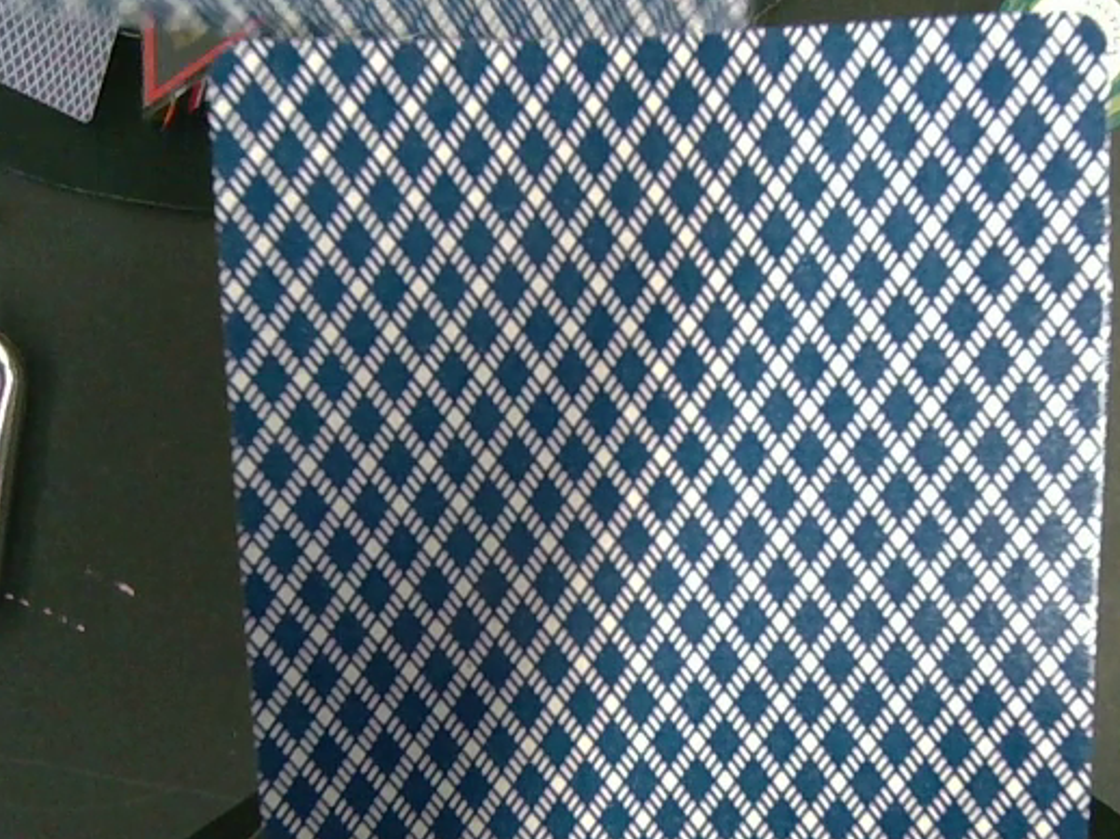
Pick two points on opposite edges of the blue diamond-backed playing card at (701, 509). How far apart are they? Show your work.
True span ≈ 6.2 cm
Edge pixels: (238, 517), (1100, 503)
Span in the image = √((1100 - 238)² + (517 - 503)²) = 862 px
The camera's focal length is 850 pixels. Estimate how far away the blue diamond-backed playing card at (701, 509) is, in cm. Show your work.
Depth = focal length × true span / span in the image = 850 × 6.2 / 862 = 6.1 cm
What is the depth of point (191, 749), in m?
0.266
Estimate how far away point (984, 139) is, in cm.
5.6
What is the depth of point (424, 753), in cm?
6.3
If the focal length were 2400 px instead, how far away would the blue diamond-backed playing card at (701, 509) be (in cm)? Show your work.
Depth = focal length × true span / span in the image = 2400 × 6.2 / 862 = 17.3 cm
